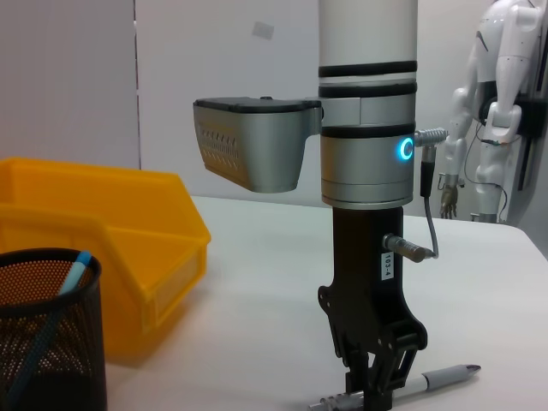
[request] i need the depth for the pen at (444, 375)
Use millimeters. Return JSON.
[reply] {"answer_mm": 392}
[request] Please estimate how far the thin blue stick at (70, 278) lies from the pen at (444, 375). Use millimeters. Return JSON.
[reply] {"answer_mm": 274}
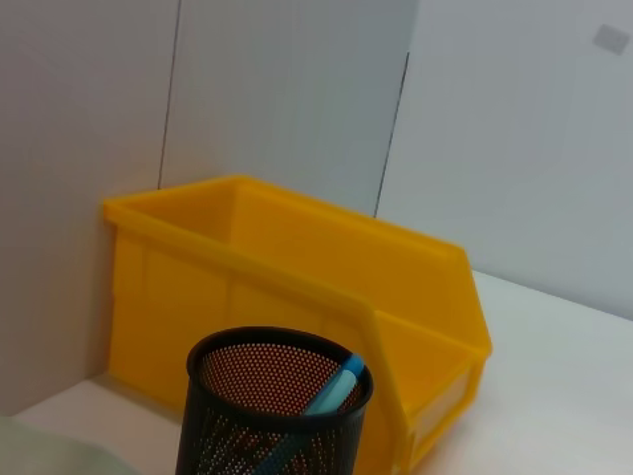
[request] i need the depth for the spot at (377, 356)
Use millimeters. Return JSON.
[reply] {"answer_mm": 409}
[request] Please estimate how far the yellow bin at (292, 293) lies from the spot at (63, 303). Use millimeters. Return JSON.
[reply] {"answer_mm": 149}
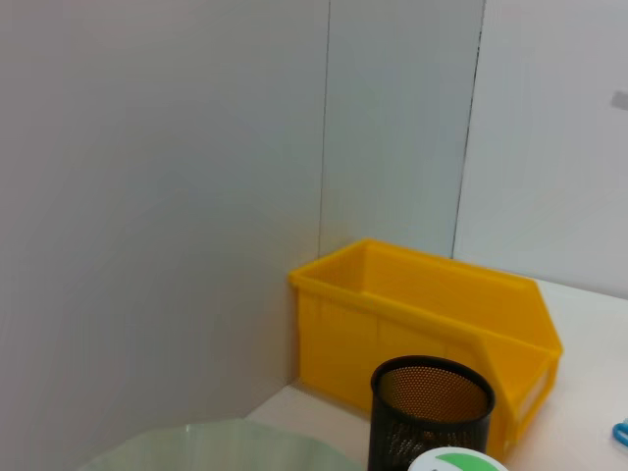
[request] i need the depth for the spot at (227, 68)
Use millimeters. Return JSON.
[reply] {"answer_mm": 430}
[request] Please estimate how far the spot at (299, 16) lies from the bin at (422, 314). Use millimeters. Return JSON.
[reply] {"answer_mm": 262}
